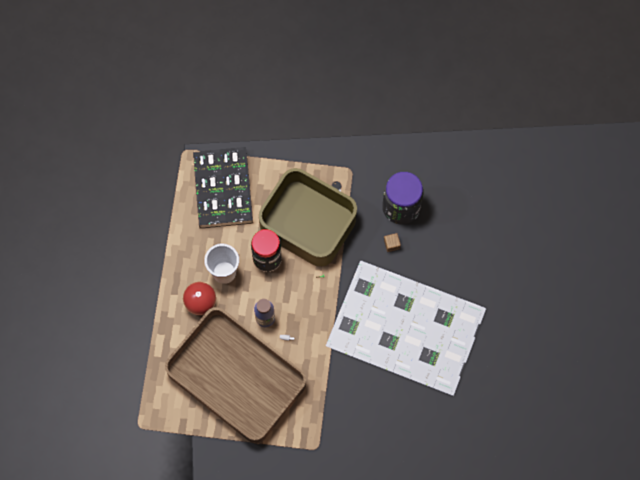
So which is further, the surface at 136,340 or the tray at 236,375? the surface at 136,340
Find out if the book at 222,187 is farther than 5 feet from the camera yes
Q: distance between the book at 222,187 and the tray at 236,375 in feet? 1.4 feet
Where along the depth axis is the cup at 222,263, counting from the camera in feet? 10.1 feet
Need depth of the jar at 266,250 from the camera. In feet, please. 9.7 feet
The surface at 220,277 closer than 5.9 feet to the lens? no
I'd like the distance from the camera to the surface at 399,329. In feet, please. 10.0 feet
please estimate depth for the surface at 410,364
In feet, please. 9.9 feet
